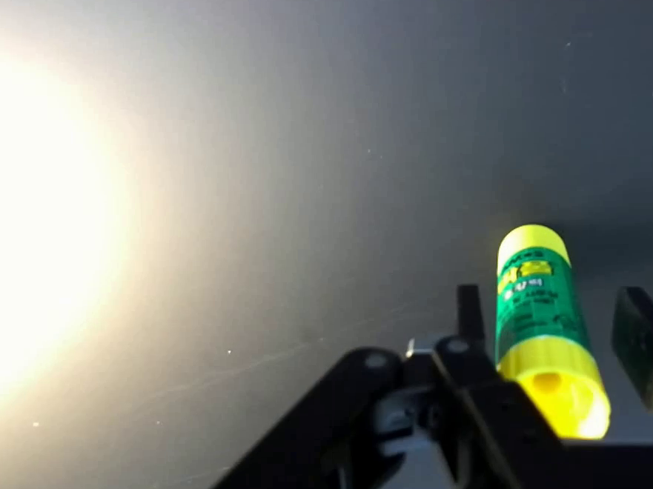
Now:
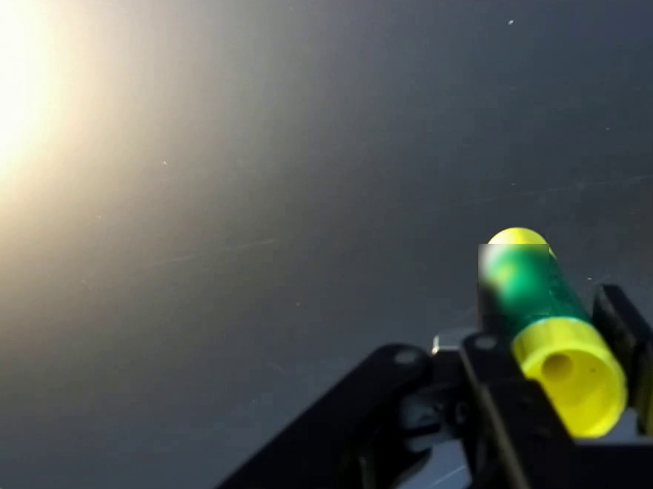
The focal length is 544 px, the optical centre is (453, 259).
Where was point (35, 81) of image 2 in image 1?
[71, 279]
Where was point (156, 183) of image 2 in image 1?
[222, 376]
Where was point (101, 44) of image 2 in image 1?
[144, 226]
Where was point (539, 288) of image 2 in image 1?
moved
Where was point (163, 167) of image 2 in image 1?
[228, 356]
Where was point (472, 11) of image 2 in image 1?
[614, 118]
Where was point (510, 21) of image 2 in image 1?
out of view
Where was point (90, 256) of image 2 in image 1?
[152, 466]
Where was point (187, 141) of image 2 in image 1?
[254, 323]
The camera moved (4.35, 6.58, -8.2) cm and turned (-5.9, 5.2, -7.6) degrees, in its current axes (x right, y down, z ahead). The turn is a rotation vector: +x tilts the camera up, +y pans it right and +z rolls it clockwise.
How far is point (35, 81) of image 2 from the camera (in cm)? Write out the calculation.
Same point in image 1: (71, 279)
Lens distortion: small
Corrected for the turn = (71, 279) rotated by (5.9, -5.2, 7.6) degrees = (-6, 164)
Parallax in y = 164 - 81 = 83 px
Pixels from centre = 164 - 259 = -95 px
Depth = (focal length * move down - pixels from centre * move ahead) / parallax = (544 * 6.58 - (-95) * (-8.2)) / 83 = (3579.52 - 779) / 83 = 2800.52 / 83 = 33.7 cm
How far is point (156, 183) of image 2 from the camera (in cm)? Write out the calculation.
Same point in image 1: (222, 376)
Lens distortion: small
Corrected for the turn = (222, 376) rotated by (5.9, -5.2, 7.6) degrees = (155, 287)
Parallax in y = 287 - 183 = 104 px
Pixels from centre = 287 - 259 = 28 px
Depth = (focal length * move down - pixels from centre * move ahead) / parallax = (544 * 6.58 - 28 * (-8.2)) / 104 = (3579.52 - (-229.6)) / 104 = 3809.12 / 104 = 36.6 cm
